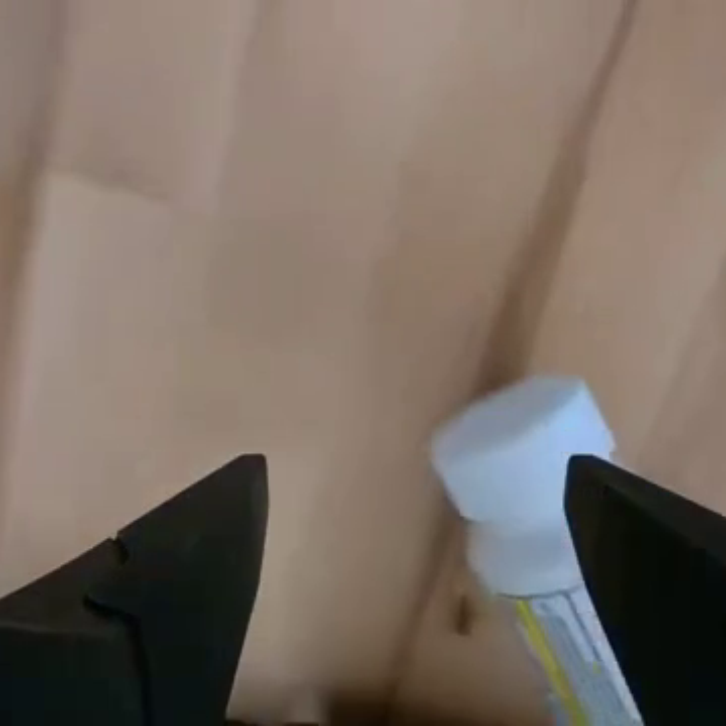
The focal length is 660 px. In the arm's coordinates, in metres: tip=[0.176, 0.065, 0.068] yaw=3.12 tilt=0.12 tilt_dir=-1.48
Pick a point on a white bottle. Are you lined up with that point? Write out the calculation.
White bottle: at (503, 450)
Going straight down, the gripper lands at: (402, 361)
Gap right in the image ≈ 0.023 m
Gap up in the image ≈ -0.014 m
Image right, in the arm's axes = (cos(yaw), sin(yaw)) = (cos(3.12), sin(3.12)) = (-1.000, 0.022)
Image up, in the arm's axes = (-sin(yaw), cos(yaw)) = (-0.022, -1.000)
Move = gap right × image right + gap up × image up = 0.023 × (-1.000, 0.022) + (-0.014) × (-0.022, -1.000) = (-0.023, 0.015) m
Goal = tip + move = (0.176, 0.065) + (-0.023, 0.015) = (0.153, 0.080) m
Distance to move = √((-0.023)² + 0.015²) = 0.027 m
Lined up (within 0.02 m)? 0.027 ≥ 0.02, so no
